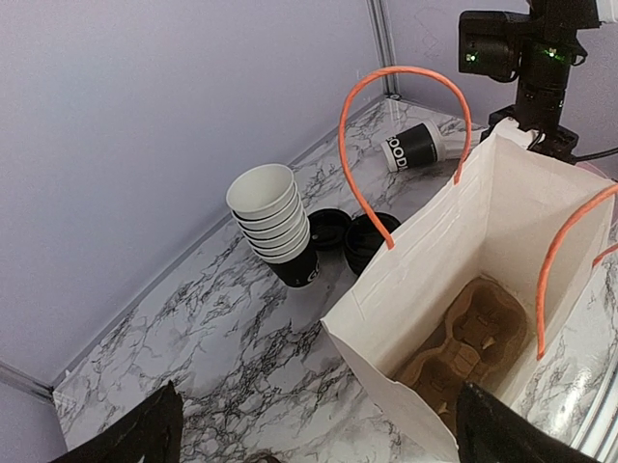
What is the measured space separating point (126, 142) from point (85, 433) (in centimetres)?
54.2

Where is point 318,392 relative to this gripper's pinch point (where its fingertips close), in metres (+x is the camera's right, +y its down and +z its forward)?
(0.003, 0.153, 0.311)

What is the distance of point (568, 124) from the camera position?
53.1cm

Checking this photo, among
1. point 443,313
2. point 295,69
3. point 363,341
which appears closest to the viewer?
point 363,341

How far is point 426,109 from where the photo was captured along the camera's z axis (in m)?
0.74

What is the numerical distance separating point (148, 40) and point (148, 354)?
54.0cm

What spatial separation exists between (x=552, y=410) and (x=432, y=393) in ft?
0.55

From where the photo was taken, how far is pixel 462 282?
34.7cm

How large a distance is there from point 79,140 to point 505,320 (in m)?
0.68

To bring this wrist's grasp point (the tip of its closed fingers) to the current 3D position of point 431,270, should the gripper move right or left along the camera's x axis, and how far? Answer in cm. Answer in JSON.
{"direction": "right", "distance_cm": 9.6}

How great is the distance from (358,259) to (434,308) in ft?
0.49

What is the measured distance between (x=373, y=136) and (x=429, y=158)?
18.8cm

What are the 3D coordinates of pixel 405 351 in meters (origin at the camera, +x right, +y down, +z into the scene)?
(0.095, 0.120, 0.321)

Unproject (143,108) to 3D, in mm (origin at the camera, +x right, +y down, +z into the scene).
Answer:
(-291, -220, 472)

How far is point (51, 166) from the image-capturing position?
40.0cm

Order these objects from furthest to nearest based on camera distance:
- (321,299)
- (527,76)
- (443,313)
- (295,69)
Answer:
(295,69) > (321,299) > (443,313) > (527,76)

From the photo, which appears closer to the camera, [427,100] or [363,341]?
[363,341]

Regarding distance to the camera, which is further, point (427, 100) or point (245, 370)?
point (427, 100)

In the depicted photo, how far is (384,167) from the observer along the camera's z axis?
642 mm

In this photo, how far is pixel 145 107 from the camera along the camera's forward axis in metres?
0.47

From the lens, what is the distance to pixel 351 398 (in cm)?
38.7

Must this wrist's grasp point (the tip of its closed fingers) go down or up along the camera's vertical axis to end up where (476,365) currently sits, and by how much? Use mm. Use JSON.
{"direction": "down", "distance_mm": 95}

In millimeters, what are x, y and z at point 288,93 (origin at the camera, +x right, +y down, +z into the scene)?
(-58, -315, 659)

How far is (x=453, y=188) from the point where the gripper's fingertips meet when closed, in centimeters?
18.4

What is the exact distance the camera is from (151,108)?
0.48 m

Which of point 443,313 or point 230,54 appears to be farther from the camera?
point 230,54

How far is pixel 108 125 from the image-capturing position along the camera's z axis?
1.455ft
